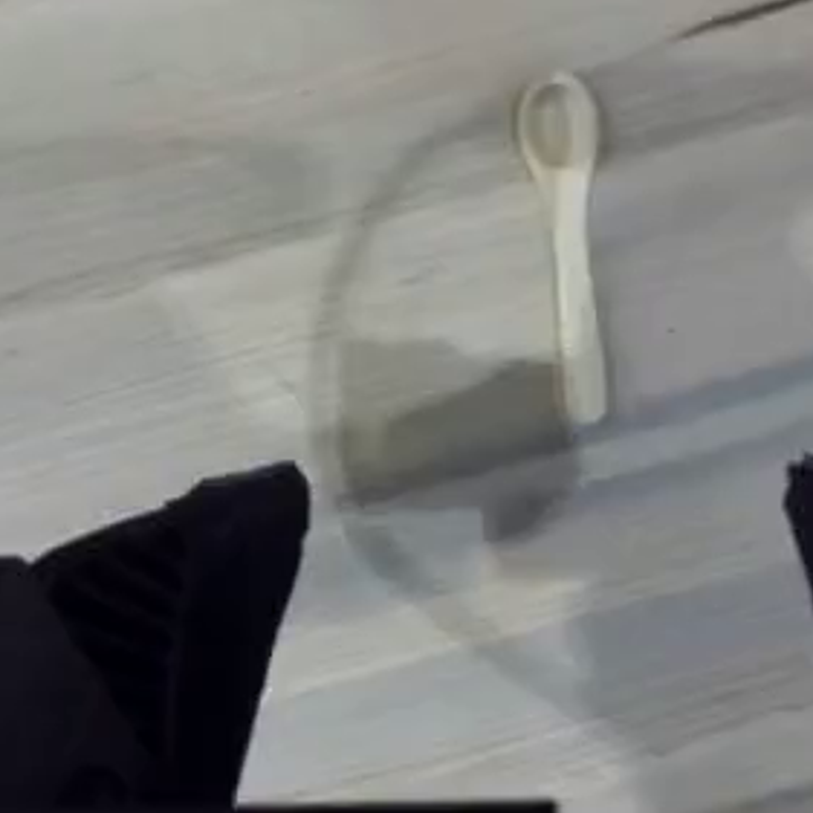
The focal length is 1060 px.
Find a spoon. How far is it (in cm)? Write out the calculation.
Pixel: (556, 111)
Opposite edges: (557, 73), (564, 415)
Span in the image = √((564 − 557)² + (415 − 73)²) = 342 px
Physical span ≈ 10.8 cm
Depth = focal length × physical span / span in the image = 1060 × 10.8 / 342 = 33.5 cm
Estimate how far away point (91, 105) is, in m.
0.325
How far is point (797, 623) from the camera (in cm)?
36.5
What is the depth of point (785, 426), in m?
0.354
